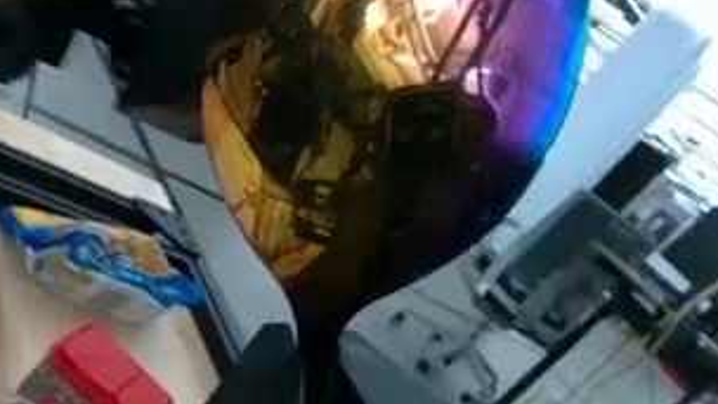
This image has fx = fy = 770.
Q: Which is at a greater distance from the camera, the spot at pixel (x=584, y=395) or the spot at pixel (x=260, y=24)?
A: I'd go with the spot at pixel (x=584, y=395).
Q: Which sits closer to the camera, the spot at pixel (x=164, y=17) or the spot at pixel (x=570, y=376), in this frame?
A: Looks like the spot at pixel (x=164, y=17).
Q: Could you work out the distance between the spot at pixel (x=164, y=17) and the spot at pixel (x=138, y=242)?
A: That's roughly 0.42 meters.
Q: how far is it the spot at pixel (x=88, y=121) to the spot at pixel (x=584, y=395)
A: ~2.51 meters
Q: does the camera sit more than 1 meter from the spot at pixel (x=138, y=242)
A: No.
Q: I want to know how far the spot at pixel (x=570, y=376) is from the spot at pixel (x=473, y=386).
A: The distance is about 0.44 meters.
